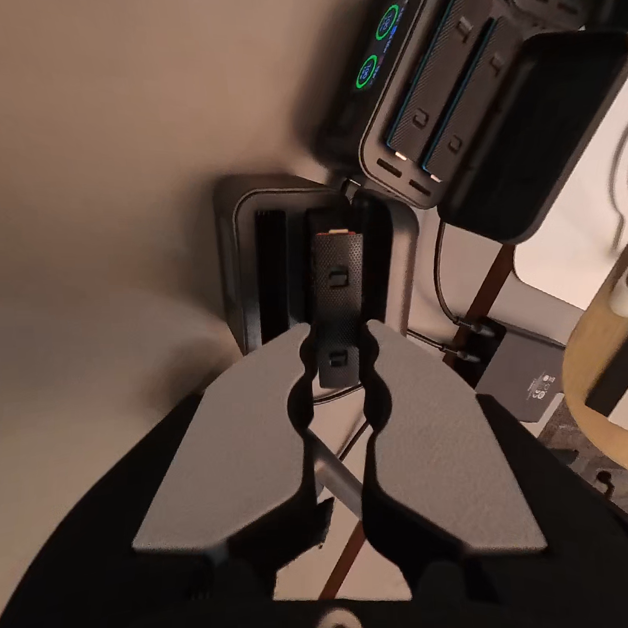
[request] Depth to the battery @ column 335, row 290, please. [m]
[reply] Depth: 0.127 m.
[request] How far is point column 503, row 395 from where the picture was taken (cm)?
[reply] Its depth is about 28.9 cm.
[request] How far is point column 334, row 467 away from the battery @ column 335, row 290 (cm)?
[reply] My estimate is 8.0 cm.
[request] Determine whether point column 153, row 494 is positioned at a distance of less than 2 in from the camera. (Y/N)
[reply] N
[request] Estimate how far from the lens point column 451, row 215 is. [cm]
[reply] That's 17.8 cm.
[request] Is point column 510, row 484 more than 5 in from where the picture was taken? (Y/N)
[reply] N
